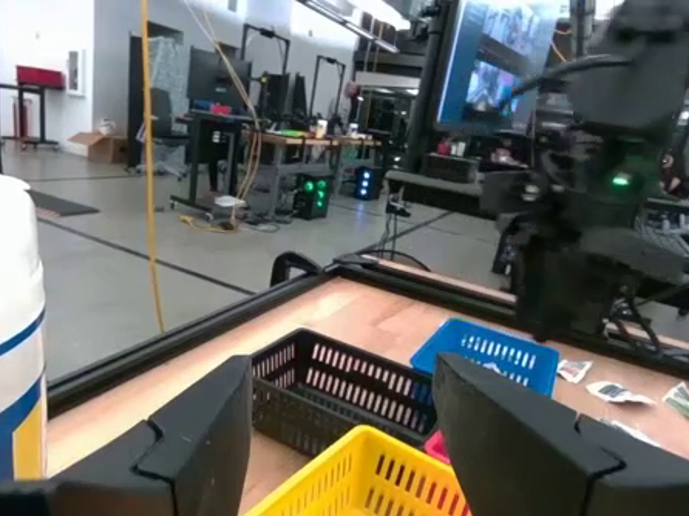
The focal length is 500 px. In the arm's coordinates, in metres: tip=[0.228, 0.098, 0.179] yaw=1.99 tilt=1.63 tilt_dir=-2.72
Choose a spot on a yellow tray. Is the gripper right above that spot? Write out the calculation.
Yellow tray: at (374, 495)
Going straight down, the gripper lands: below the image
Offset right in the image ≈ 0.066 m
Offset up in the image ≈ 0.169 m
Image right, in the arm's axes = (cos(yaw), sin(yaw)) = (cos(1.99), sin(1.99)) = (-0.407, 0.913)
Image up, in the arm's axes = (-sin(yaw), cos(yaw)) = (-0.913, -0.407)
Move = offset right * image right + offset up * image up = 0.066 * (-0.407, 0.913) + 0.169 * (-0.913, -0.407) = (-0.181, -0.009) m
New position = tip + move = (0.228, 0.098) + (-0.181, -0.009) = (0.047, 0.089) m
Length of the move = sqrt((-0.181)^2 + (-0.009)^2) = 0.181 m
Lined up (within 0.02 m)? 0.181 >= 0.02, so no
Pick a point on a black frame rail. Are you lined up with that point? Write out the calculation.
Black frame rail: at (181, 334)
Going straight down, the gripper lands: below the image
Offset right in the image ≈ -0.101 m
Offset up in the image ≈ 0.372 m
Image right, in the arm's axes = (cos(yaw), sin(yaw)) = (cos(1.99), sin(1.99)) = (-0.407, 0.913)
Image up, in the arm's axes = (-sin(yaw), cos(yaw)) = (-0.913, -0.407)
Move = offset right * image right + offset up * image up = -0.101 * (-0.407, 0.913) + 0.372 * (-0.913, -0.407) = (-0.299, -0.244) m
New position = tip + move = (0.228, 0.098) + (-0.299, -0.244) = (-0.071, -0.146) m
Length of the move = sqrt((-0.299)^2 + (-0.244)^2) = 0.386 m
Lined up (within 0.02 m)? 0.386 >= 0.02, so no
